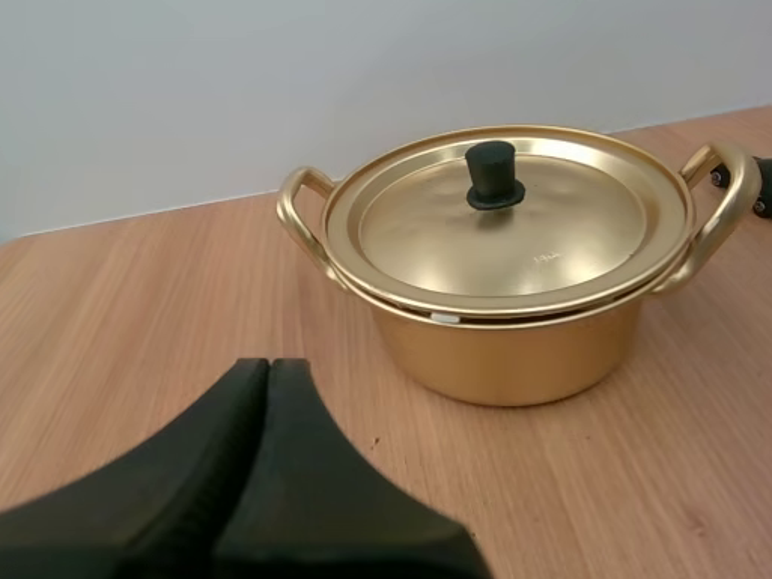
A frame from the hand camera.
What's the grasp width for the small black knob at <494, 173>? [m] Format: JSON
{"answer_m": 0.021}

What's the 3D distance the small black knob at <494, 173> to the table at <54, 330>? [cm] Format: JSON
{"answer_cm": 30.0}

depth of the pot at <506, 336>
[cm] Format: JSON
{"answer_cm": 23.1}

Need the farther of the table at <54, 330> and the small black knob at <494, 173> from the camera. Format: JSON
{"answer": "table"}

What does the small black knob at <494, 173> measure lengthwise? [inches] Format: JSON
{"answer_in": 1.3}

